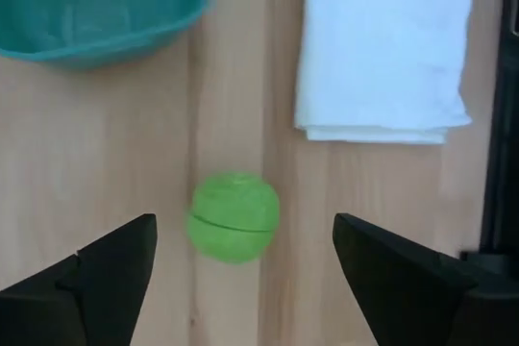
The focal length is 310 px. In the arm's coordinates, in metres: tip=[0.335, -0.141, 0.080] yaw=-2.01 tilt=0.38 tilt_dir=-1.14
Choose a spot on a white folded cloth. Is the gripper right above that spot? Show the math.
White folded cloth: pixel (382, 66)
Where the gripper would land: (217, 209)
Error right in the image ≈ 0.108 m
Error up in the image ≈ 0.081 m
Image right, in the arm's axes = (cos(yaw), sin(yaw)) = (cos(-2.01), sin(-2.01)) = (-0.425, -0.905)
Image up, in the arm's axes = (-sin(yaw), cos(yaw)) = (0.905, -0.425)
Move = error right × image right + error up × image up = 0.108 × (-0.425, -0.905) + 0.081 × (0.905, -0.425) = (0.027, -0.132) m
New position = tip + move = (0.335, -0.141) + (0.027, -0.132) = (0.362, -0.273) m
Length of the move = √(0.027² + (-0.132)²) = 0.135 m
Lined up (within 0.02 m)? 0.135 ≥ 0.02, so no
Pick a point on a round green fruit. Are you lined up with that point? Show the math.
Round green fruit: pixel (233, 216)
Where the gripper would land: (217, 209)
Error right in the image ≈ 0.008 m
Error up in the image ≈ -0.003 m
Image right, in the arm's axes = (cos(yaw), sin(yaw)) = (cos(-2.01), sin(-2.01)) = (-0.425, -0.905)
Image up, in the arm's axes = (-sin(yaw), cos(yaw)) = (0.905, -0.425)
Move = error right × image right + error up × image up = 0.008 × (-0.425, -0.905) + (-0.003) × (0.905, -0.425) = (-0.006, -0.006) m
New position = tip + move = (0.335, -0.141) + (-0.006, -0.006) = (0.329, -0.147) m
Length of the move = √((-0.006)² + (-0.006)²) = 0.008 m
Lined up (within 0.02 m)? 0.008 < 0.02, so yes
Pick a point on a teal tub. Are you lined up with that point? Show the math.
Teal tub: pixel (74, 35)
Where the gripper would land: (217, 209)
Error right in the image ≈ -0.070 m
Error up in the image ≈ 0.092 m
Image right, in the arm's axes = (cos(yaw), sin(yaw)) = (cos(-2.01), sin(-2.01)) = (-0.425, -0.905)
Image up, in the arm's axes = (-sin(yaw), cos(yaw)) = (0.905, -0.425)
Move = error right × image right + error up × image up = -0.070 × (-0.425, -0.905) + 0.092 × (0.905, -0.425) = (0.113, 0.024) m
New position = tip + move = (0.335, -0.141) + (0.113, 0.024) = (0.448, -0.117) m
Length of the move = √(0.113² + 0.024²) = 0.116 m
Lined up (within 0.02 m)? 0.116 ≥ 0.02, so no
